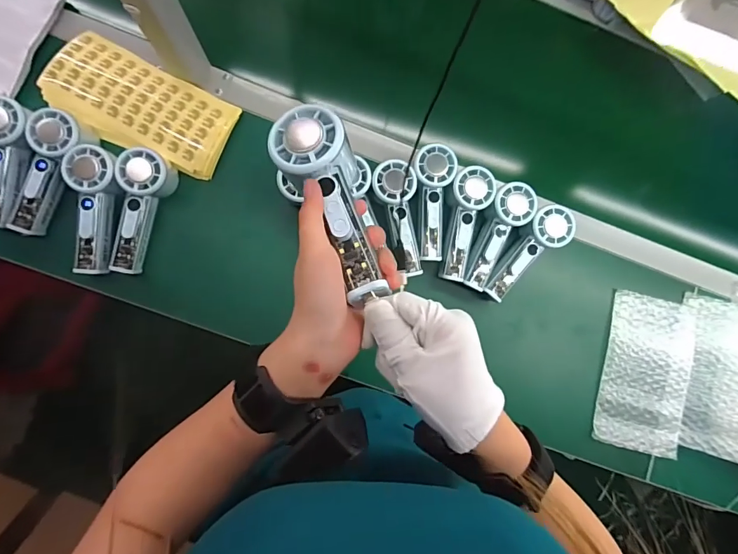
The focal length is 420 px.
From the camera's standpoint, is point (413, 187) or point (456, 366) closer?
point (456, 366)

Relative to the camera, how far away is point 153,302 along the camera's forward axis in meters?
0.555

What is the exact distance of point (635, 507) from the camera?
1342 millimetres

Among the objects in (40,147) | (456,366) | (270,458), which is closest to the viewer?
(456,366)

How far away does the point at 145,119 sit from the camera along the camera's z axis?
1.763 feet

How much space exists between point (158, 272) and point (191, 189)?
11.9 centimetres

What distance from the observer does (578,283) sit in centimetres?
60.0

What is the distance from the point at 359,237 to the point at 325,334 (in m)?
0.071

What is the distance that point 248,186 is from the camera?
22.74 inches

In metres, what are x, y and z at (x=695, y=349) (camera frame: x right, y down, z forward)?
(0.480, 0.104, 0.608)

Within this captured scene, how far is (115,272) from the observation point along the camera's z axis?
1.747 feet

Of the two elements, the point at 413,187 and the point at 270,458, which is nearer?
the point at 270,458

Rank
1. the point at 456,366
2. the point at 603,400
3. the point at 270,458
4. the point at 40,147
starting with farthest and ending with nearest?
the point at 603,400 → the point at 40,147 → the point at 270,458 → the point at 456,366

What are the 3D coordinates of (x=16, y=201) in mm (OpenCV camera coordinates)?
(-429, -93, 511)

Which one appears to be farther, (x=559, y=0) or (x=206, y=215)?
(x=559, y=0)

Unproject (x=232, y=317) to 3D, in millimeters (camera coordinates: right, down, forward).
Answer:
(-189, 55, 586)

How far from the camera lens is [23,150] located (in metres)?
0.505

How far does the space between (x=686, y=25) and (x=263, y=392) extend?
0.344 metres

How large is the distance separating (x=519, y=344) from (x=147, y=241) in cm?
53.6

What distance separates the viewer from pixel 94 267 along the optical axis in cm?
51.9

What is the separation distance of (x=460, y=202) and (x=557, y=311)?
0.226 m

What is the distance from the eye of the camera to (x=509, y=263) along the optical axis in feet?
1.852

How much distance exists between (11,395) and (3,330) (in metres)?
0.201
